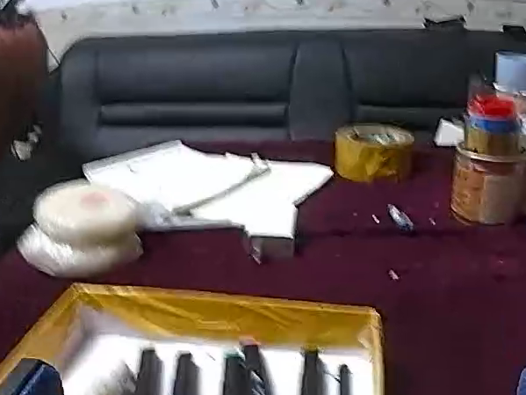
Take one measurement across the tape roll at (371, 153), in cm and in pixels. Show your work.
Real size: about 10.5 cm
Edges: (335, 152), (412, 152)
Size in pixels = 412 - 335 = 77 px
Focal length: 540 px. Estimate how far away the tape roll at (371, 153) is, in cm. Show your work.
Distance from the camera = focal length * real size / size in pixels = 540 * 10.5 / 77 = 73.6 cm
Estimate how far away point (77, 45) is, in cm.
172.5
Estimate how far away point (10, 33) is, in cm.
165.3
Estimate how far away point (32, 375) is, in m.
0.098
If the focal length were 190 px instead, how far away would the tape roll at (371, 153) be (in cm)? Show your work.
Distance from the camera = focal length * real size / size in pixels = 190 * 10.5 / 77 = 25.9 cm
